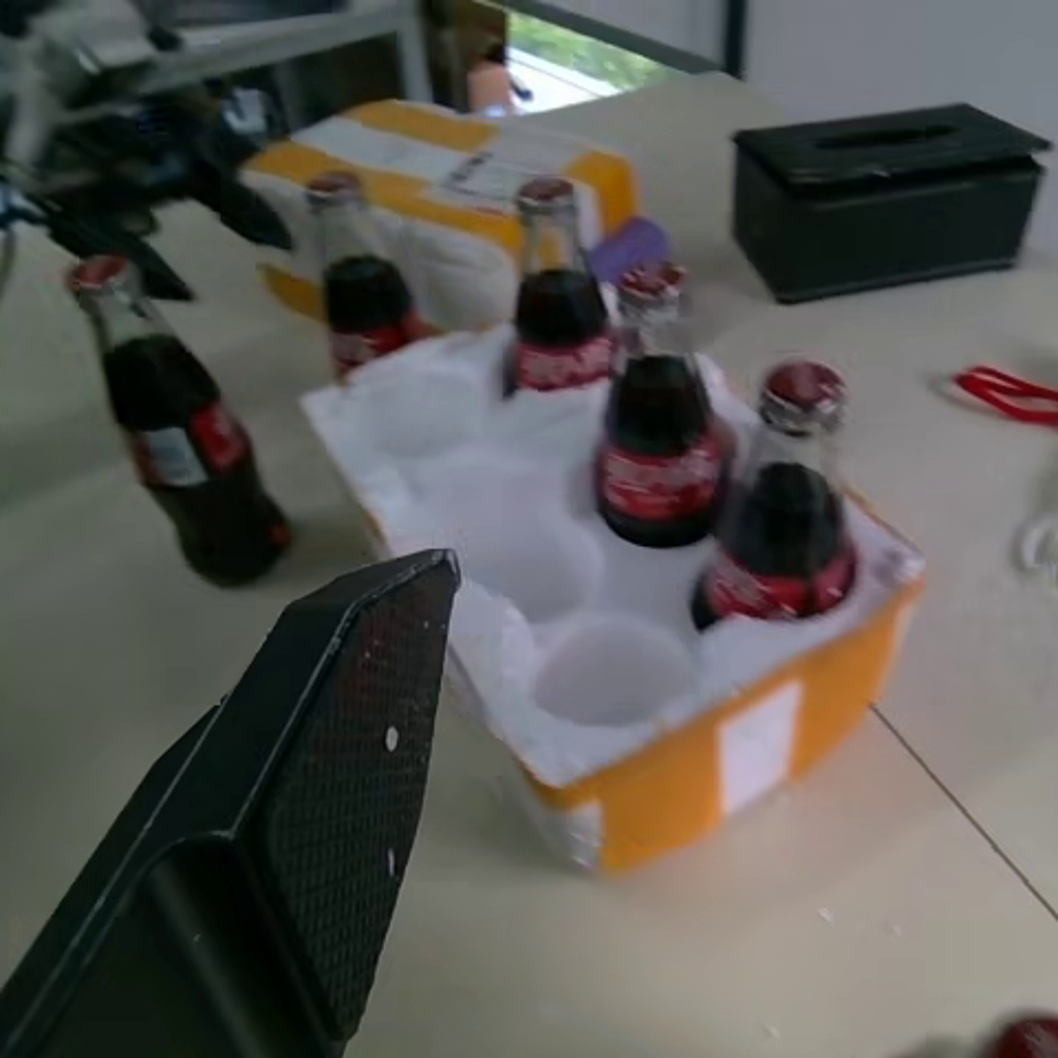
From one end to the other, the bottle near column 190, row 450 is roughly 16.7 centimetres.
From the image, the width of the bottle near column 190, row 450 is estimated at 4.7 centimetres.
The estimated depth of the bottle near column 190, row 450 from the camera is 39.8 centimetres.
